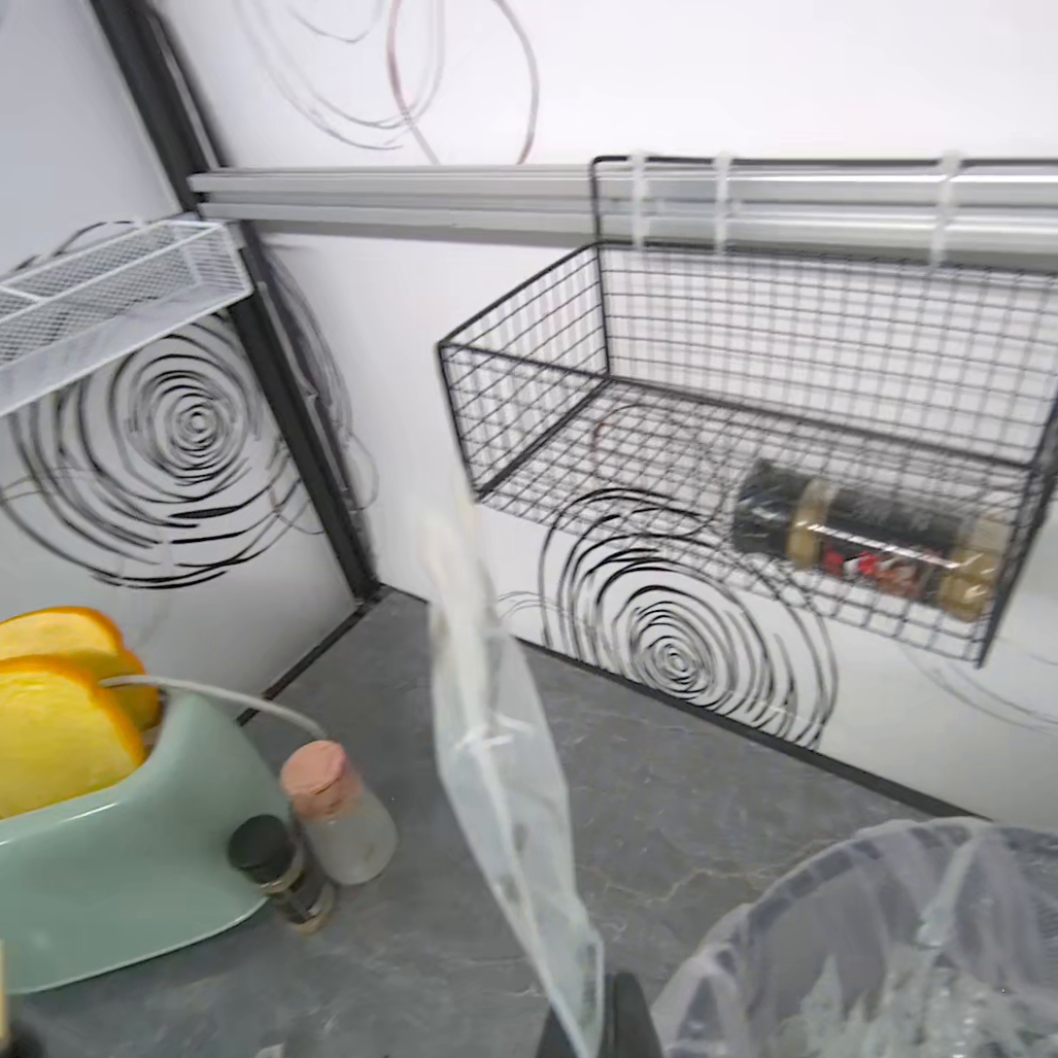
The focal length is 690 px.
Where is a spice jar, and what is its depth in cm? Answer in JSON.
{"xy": [349, 826], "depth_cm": 53.7}
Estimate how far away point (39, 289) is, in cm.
52.2
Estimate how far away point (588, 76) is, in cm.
40.6
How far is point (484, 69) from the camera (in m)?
0.44
